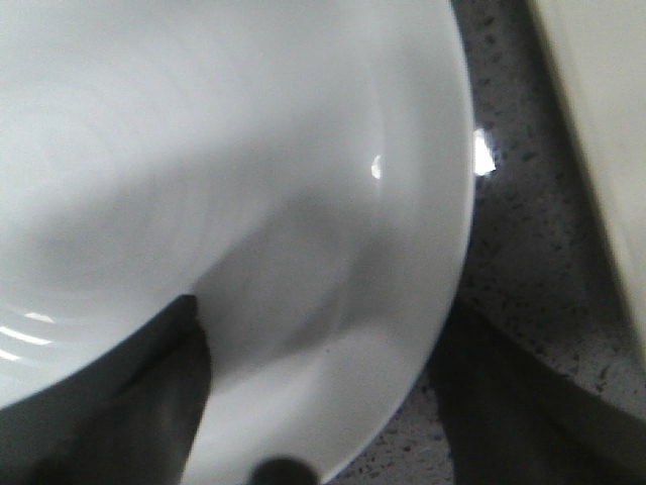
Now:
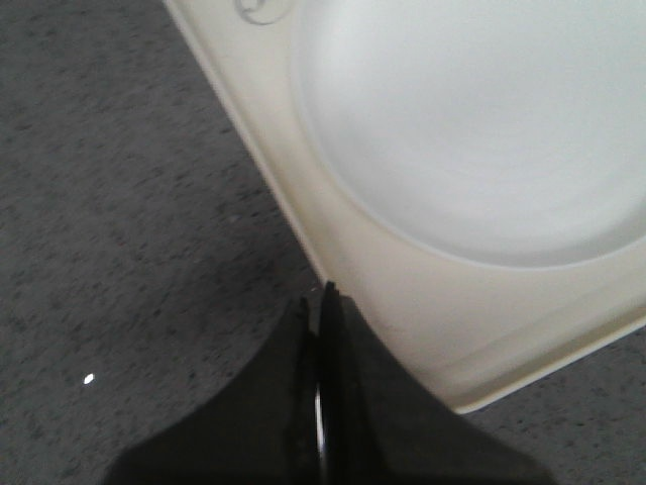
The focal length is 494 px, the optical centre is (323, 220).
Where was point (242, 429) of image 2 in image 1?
on the gripper
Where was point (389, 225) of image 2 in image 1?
out of view
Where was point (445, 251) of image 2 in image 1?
out of view
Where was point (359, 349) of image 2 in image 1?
on the gripper
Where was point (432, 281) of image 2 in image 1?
out of view
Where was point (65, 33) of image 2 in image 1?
out of view
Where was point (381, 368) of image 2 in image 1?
on the gripper
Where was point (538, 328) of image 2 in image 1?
out of view
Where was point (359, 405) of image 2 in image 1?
on the gripper
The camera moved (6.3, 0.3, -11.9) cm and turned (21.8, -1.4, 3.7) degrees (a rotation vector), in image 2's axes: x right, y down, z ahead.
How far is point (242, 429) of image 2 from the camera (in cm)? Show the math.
In image 1: it moves with the camera, so can't triangulate
Depth ≈ 6.5 cm
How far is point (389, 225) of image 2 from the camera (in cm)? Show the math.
In image 1: out of view, so can't triangulate
Depth ≈ 21.4 cm
